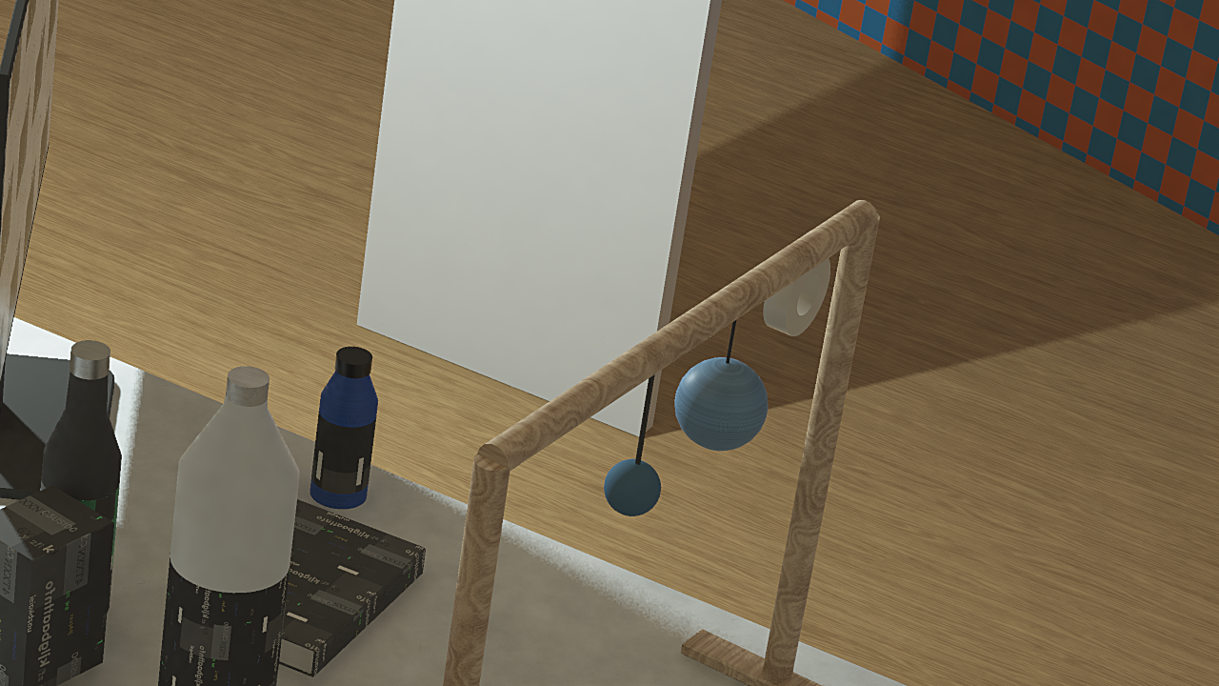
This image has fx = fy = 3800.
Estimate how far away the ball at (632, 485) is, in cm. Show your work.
Physical size ≈ 3.9 cm
Edges: (632, 459), (632, 515)
Apparent size = 515 − 459 = 56 px
Distance from the camera = focal length × physical size / apparent size = 3800 × 3.9 / 56 = 264.6 cm
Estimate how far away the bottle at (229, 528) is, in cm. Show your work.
Physical size ≈ 8.6 cm
Edges: (173, 523), (292, 534)
Apparent size = √((292 − 173)² + (534 − 523)²) = 120 px
Distance from the camera = focal length × physical size / apparent size = 3800 × 8.6 / 120 = 272.3 cm
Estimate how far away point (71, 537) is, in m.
2.83
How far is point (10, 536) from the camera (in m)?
2.82
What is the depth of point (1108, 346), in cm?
508.5
